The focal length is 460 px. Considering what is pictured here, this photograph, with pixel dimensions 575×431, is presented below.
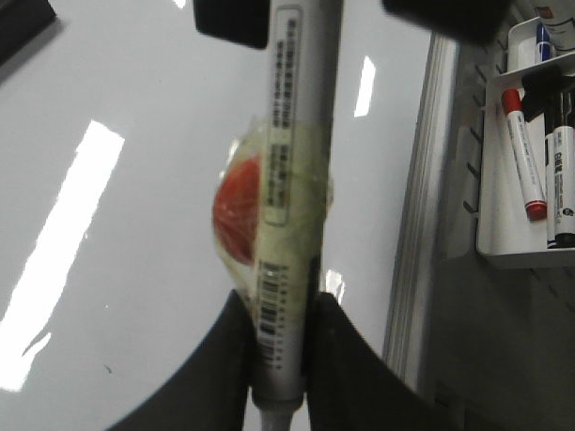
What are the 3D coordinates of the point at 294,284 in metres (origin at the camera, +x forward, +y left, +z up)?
(0.095, -0.001, -0.014)

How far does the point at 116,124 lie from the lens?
0.26 meters

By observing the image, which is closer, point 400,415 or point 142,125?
point 400,415

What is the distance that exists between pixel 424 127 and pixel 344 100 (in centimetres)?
5.0

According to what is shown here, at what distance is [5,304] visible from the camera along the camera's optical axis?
21.2 cm

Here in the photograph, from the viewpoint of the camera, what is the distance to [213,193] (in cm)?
23.9

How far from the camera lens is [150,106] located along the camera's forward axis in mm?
263

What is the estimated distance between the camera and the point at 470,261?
0.38 meters

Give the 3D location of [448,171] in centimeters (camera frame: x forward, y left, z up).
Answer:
(26.3, -9.1, 2.5)

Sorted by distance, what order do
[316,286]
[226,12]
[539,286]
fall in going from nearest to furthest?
[316,286]
[226,12]
[539,286]

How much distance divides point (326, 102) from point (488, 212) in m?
0.36

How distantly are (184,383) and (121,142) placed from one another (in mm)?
204

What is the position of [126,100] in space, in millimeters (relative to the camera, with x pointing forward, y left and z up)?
(264, 93, 66)

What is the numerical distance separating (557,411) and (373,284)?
300mm

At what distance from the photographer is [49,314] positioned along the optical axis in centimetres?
21.0

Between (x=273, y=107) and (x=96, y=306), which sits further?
(x=96, y=306)

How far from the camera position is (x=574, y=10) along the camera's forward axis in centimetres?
44.9

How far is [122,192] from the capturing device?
0.781ft

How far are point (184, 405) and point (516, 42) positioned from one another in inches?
23.39

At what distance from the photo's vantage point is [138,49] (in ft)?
0.92

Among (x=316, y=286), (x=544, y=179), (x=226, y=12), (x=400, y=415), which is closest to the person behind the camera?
(x=400, y=415)

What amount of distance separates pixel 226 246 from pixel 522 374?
378 millimetres

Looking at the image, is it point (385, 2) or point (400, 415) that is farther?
point (385, 2)
